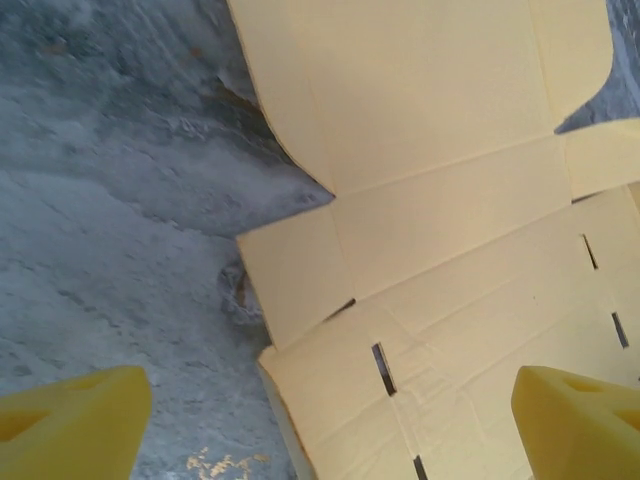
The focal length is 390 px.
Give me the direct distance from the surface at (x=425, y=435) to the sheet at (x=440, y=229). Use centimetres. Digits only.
8.4

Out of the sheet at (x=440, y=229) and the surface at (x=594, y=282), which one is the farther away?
surface at (x=594, y=282)

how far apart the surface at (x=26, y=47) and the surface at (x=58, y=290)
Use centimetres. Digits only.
6.6

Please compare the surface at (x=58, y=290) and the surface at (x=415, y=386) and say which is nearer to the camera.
surface at (x=58, y=290)

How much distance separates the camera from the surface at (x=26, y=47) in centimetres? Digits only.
10.4

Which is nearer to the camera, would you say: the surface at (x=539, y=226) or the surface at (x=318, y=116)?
surface at (x=318, y=116)

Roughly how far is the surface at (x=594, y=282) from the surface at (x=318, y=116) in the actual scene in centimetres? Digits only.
18.4

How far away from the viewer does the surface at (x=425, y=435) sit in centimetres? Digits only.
15.5

